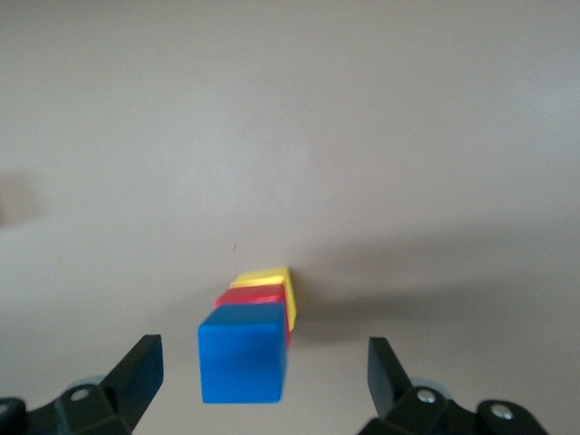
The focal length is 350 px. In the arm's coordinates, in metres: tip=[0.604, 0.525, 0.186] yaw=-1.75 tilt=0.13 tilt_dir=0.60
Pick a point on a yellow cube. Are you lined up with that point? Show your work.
Yellow cube: pixel (268, 279)
Where the gripper would land: (281, 313)
Error right in the picture ≈ -0.023 m
Error up in the picture ≈ 0.002 m
Picture right, in the arm's axes = (cos(yaw), sin(yaw)) = (cos(-1.75), sin(-1.75)) = (-0.178, -0.984)
Picture up, in the arm's axes = (-sin(yaw), cos(yaw)) = (0.984, -0.178)
Move = error right × picture right + error up × picture up = -0.023 × (-0.178, -0.984) + 0.002 × (0.984, -0.178) = (0.006, 0.022) m
New position = tip + move = (0.604, 0.525) + (0.006, 0.022) = (0.610, 0.547) m
Length of the move = √(0.006² + 0.022²) = 0.023 m
Lined up (within 0.02 m)? 0.023 ≥ 0.02, so no
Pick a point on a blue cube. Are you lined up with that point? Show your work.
Blue cube: pixel (244, 363)
Where the gripper would land: (281, 313)
Error right in the picture ≈ -0.021 m
Error up in the picture ≈ -0.025 m
Picture right, in the arm's axes = (cos(yaw), sin(yaw)) = (cos(-1.75), sin(-1.75)) = (-0.178, -0.984)
Picture up, in the arm's axes = (-sin(yaw), cos(yaw)) = (0.984, -0.178)
Move = error right × picture right + error up × picture up = -0.021 × (-0.178, -0.984) + (-0.025) × (0.984, -0.178) = (-0.021, 0.025) m
New position = tip + move = (0.604, 0.525) + (-0.021, 0.025) = (0.583, 0.550) m
Length of the move = √((-0.021)² + 0.025²) = 0.033 m
Lined up (within 0.02 m)? 0.033 ≥ 0.02, so no
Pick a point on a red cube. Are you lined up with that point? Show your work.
Red cube: pixel (256, 298)
Where the gripper would land: (281, 313)
Error right in the picture ≈ -0.023 m
Error up in the picture ≈ 0.001 m
Picture right, in the arm's axes = (cos(yaw), sin(yaw)) = (cos(-1.75), sin(-1.75)) = (-0.178, -0.984)
Picture up, in the arm's axes = (-sin(yaw), cos(yaw)) = (0.984, -0.178)
Move = error right × picture right + error up × picture up = -0.023 × (-0.178, -0.984) + 0.001 × (0.984, -0.178) = (0.005, 0.022) m
New position = tip + move = (0.604, 0.525) + (0.005, 0.022) = (0.609, 0.547) m
Length of the move = √(0.005² + 0.022²) = 0.023 m
Lined up (within 0.02 m)? 0.023 ≥ 0.02, so no
